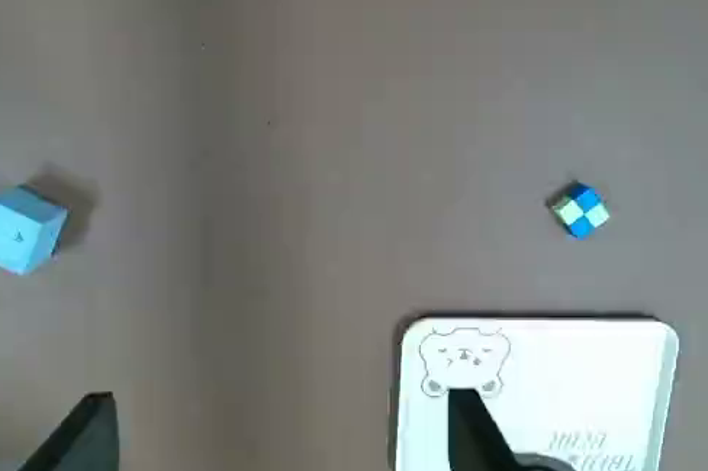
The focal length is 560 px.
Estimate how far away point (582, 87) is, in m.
0.570
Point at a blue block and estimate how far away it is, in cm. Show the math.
Location: (18, 226)
Endpoints: (1, 266), (32, 192)
Size in pixels = √((32 - 1)² + (266 - 192)²) = 80 px
True size ≈ 8.1 cm
Distance = focal length · true size / size in pixels = 560 · 8.1 / 80 = 56.7 cm
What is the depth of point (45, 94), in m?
0.576
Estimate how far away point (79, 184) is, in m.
0.595
